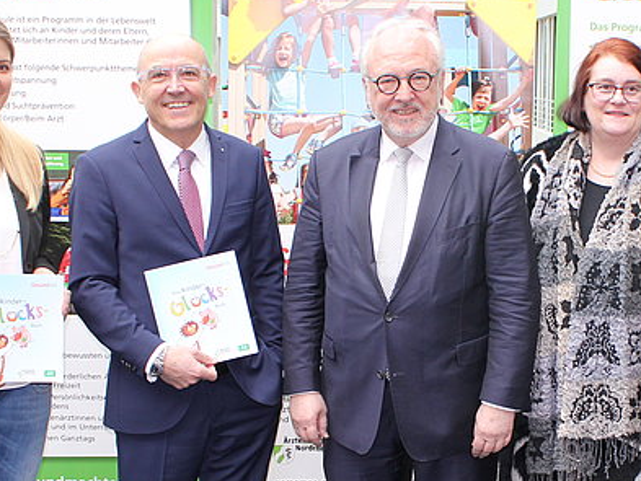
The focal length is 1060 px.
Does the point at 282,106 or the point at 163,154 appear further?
the point at 282,106

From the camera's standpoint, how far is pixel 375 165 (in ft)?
8.19

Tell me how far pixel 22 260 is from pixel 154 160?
0.37 meters

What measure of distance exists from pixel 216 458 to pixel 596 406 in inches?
36.1

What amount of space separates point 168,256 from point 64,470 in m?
1.15

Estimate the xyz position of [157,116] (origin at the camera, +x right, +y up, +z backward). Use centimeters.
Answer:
(-36, 27, -248)

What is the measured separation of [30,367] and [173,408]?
32 centimetres

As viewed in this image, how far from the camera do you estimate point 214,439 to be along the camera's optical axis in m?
2.52

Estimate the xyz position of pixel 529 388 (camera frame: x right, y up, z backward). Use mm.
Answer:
(490, -348, -2432)

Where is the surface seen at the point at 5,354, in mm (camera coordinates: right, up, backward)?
(-673, -252, -2391)

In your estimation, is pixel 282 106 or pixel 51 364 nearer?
pixel 51 364

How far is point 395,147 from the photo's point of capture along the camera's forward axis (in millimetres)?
2506

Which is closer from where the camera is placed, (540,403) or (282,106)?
(540,403)

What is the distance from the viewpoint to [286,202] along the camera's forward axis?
3.16m

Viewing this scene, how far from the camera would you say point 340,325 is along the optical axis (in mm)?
2451

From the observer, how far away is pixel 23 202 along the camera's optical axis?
2.51 metres

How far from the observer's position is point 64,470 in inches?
129

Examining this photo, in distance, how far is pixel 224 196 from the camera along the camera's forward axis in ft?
8.17

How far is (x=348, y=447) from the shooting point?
246cm

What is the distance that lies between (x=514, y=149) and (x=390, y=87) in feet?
2.67

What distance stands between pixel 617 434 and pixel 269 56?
1.46 meters
